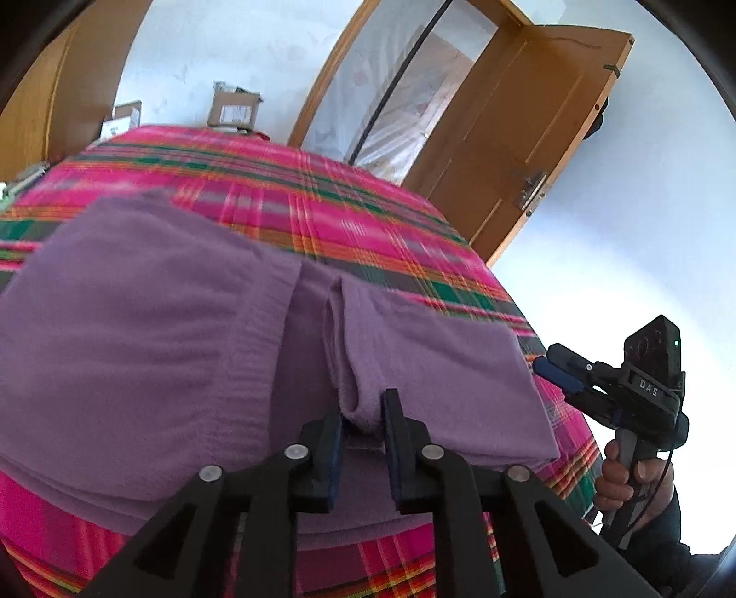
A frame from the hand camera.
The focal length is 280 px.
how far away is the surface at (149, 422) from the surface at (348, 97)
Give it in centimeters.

174.0 centimeters

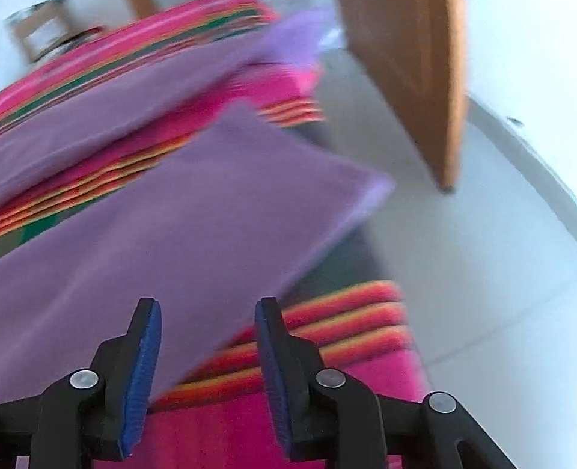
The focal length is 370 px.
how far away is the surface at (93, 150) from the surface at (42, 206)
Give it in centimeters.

6.0 centimeters

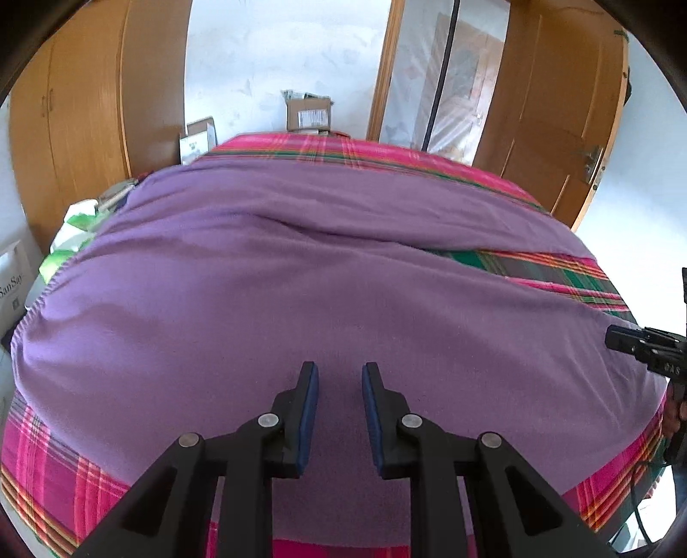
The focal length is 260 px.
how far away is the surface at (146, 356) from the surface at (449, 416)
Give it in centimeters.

16.6 centimeters

